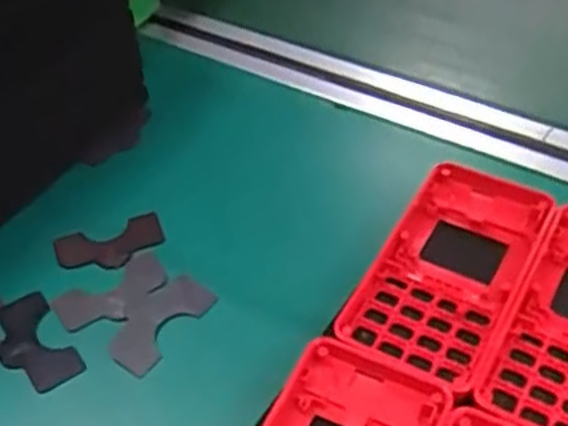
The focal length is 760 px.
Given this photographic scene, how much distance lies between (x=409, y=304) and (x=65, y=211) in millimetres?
189

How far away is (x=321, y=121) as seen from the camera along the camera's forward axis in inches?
18.33

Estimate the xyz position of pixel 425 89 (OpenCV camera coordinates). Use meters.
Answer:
(0.089, -0.077, 0.482)

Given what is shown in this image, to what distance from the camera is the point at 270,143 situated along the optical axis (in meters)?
0.45

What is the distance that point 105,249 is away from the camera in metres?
0.39

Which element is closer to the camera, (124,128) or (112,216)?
(112,216)

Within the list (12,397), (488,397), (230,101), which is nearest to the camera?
(488,397)

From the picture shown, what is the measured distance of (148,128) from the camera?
46.9cm

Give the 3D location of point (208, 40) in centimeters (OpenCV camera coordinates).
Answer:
(-5.2, -11.7, 51.5)

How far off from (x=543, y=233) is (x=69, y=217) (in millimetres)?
241

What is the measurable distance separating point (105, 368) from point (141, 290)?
4.4cm

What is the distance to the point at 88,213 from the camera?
0.41 meters

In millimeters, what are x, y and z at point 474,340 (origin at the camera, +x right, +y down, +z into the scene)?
(83, 56, 337)

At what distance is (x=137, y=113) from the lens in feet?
1.59

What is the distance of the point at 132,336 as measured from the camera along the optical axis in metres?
0.35

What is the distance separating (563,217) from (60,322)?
0.25 meters

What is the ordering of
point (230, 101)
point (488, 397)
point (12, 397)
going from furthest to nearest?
point (230, 101)
point (12, 397)
point (488, 397)

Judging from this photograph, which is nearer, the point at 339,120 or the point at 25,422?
the point at 25,422

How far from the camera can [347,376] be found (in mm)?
322

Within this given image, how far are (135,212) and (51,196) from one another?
5.1 cm

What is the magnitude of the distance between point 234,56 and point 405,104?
0.11 meters

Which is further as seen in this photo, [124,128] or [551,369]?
[124,128]

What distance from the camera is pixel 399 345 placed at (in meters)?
0.34
